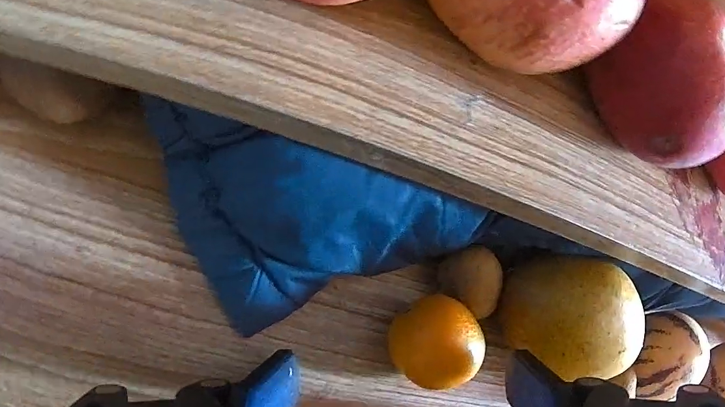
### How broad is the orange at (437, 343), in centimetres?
Roughly 3 cm.

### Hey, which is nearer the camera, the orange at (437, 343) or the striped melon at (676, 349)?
Pretty sure it's the orange.

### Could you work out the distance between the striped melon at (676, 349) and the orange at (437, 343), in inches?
~5 in

